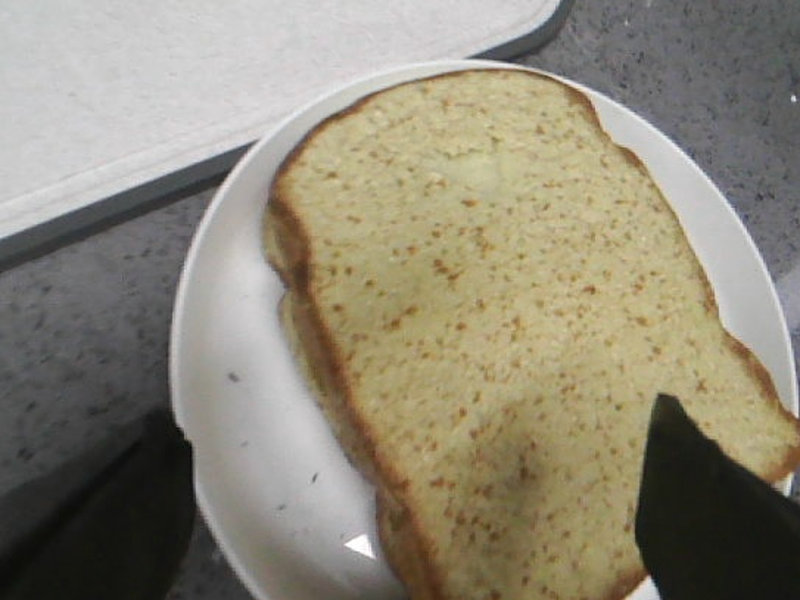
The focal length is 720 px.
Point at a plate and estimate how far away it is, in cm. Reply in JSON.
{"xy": [286, 507], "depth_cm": 18.3}
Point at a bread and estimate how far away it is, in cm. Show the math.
Location: (500, 297)
Edges: (347, 109), (639, 580)
Size in the image = sqrt((639 - 347)^2 + (580 - 109)^2) = 554 px
True size: about 13.4 cm
Distance from the camera = focal length * true size / size in the image = 720 * 13.4 / 554 = 17.4 cm
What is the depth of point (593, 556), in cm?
16.9
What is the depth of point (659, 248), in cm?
19.9
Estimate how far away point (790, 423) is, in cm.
19.6
